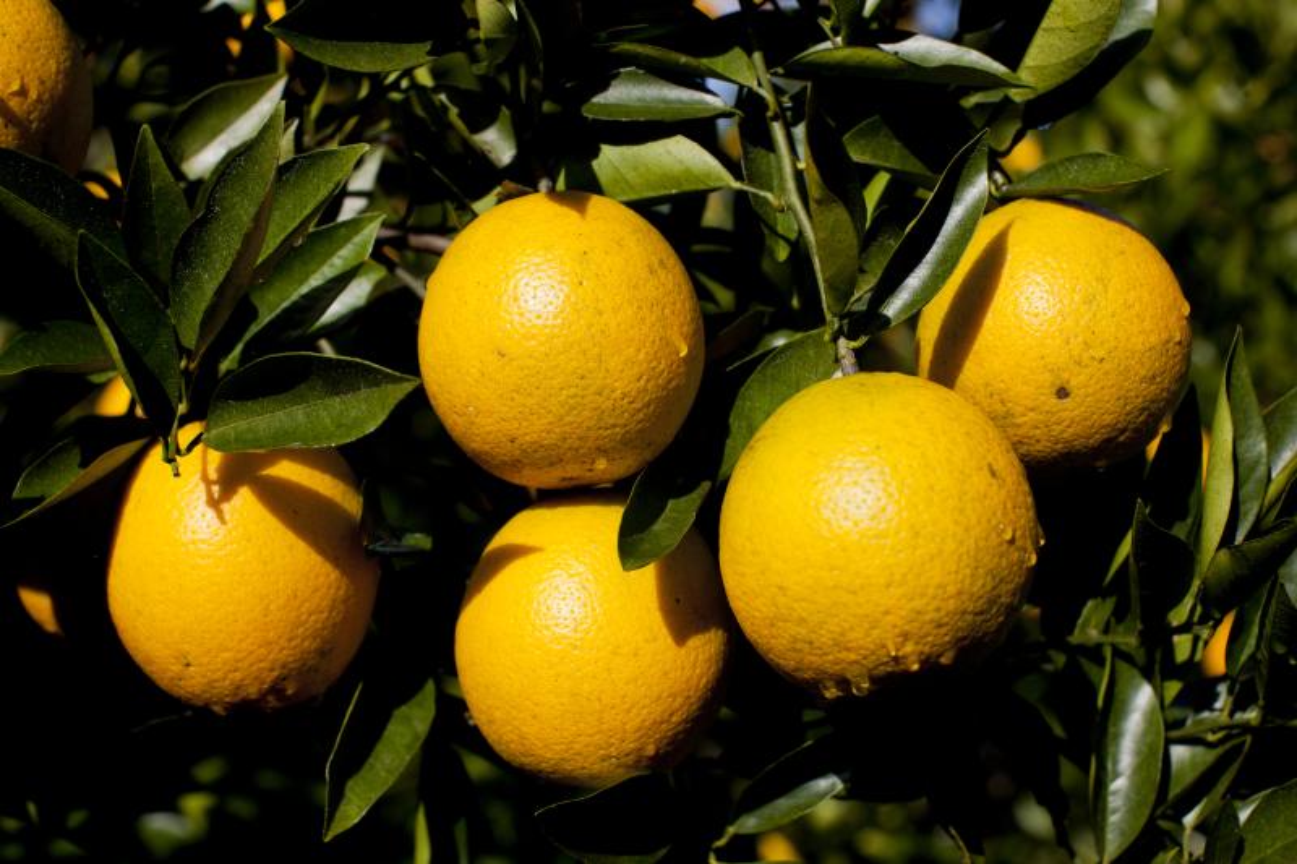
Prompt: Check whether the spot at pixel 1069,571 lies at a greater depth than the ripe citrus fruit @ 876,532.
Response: yes

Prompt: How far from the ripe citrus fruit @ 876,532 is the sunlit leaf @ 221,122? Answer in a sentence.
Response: A straight line from the sunlit leaf @ 221,122 to the ripe citrus fruit @ 876,532 would be 24.8 centimetres long.

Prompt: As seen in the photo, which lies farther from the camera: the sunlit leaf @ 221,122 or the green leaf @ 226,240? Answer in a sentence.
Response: Of the sunlit leaf @ 221,122 and the green leaf @ 226,240, the more remote from the camera is the sunlit leaf.

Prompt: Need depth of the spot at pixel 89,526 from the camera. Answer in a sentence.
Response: The spot at pixel 89,526 lies at roughly 52.1 centimetres from the camera.

